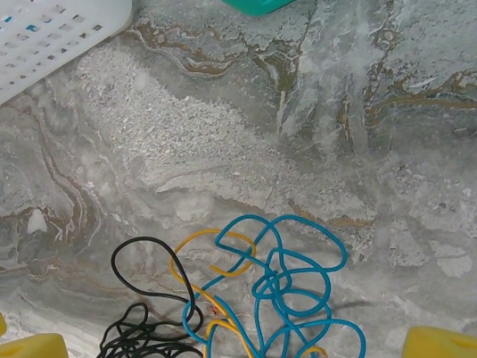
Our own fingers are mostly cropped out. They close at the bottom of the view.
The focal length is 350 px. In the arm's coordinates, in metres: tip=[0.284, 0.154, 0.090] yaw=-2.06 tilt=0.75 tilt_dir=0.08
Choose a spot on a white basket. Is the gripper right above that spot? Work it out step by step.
White basket: pixel (4, 45)
Spot straight below the gripper: (307, 316)
Error right in the picture ~ -0.151 m
Error up in the picture ~ 0.151 m
Picture right, in the arm's axes = (cos(yaw), sin(yaw)) = (cos(-2.06), sin(-2.06)) = (-0.470, -0.883)
Picture up, in the arm's axes = (-sin(yaw), cos(yaw)) = (0.883, -0.470)
Move = error right * picture right + error up * picture up = -0.151 * (-0.470, -0.883) + 0.151 * (0.883, -0.470) = (0.204, 0.062) m
New position = tip + move = (0.284, 0.154) + (0.204, 0.062) = (0.488, 0.216) m
Distance to move = sqrt(0.204**2 + 0.062**2) = 0.213 m
Lined up (within 0.02 m)? 0.213 >= 0.02, so no
